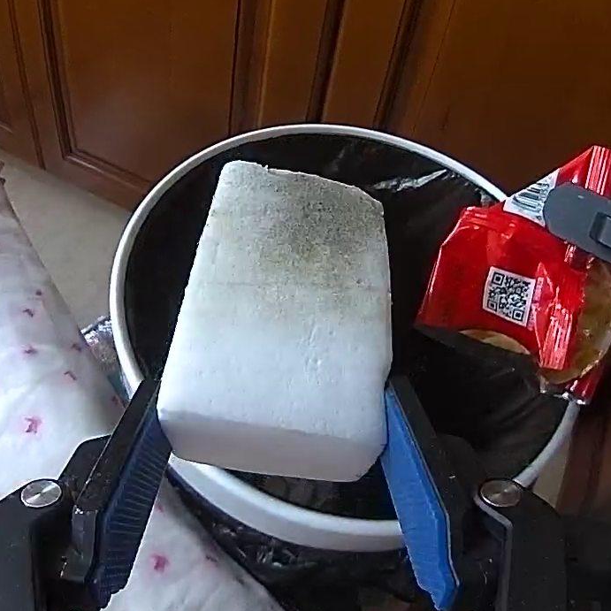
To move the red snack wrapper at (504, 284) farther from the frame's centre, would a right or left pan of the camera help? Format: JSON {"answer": "left"}
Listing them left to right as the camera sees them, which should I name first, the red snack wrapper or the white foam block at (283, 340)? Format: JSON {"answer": "the white foam block"}
